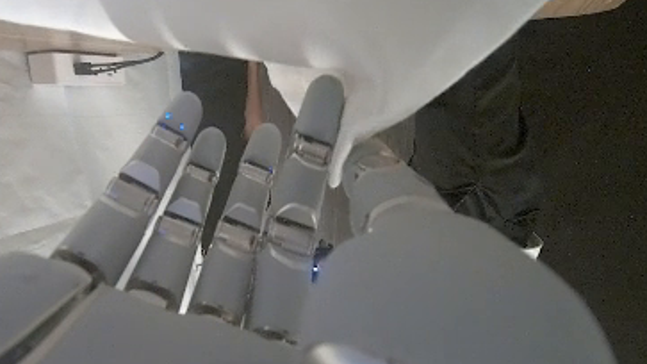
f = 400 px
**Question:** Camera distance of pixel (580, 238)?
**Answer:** Maybe 160.1cm.

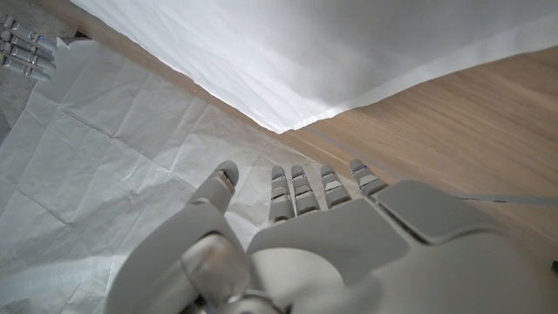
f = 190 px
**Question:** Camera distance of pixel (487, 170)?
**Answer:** Maybe 19.7cm.

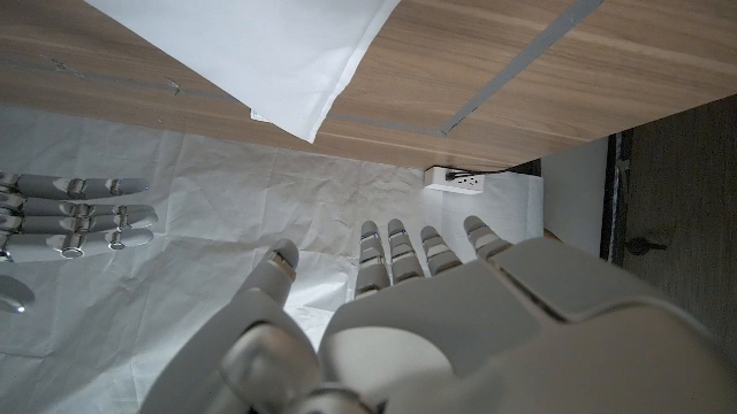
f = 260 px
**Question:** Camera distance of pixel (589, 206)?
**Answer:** Maybe 122.3cm.

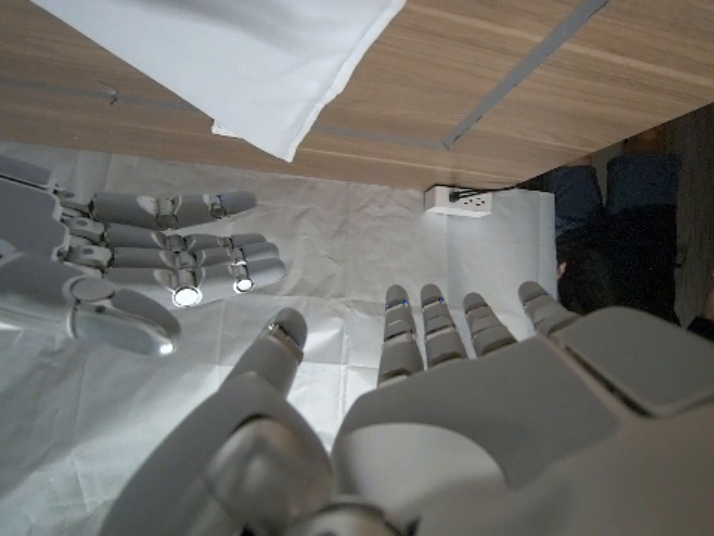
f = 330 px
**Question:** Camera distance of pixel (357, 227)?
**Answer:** Maybe 72.9cm.

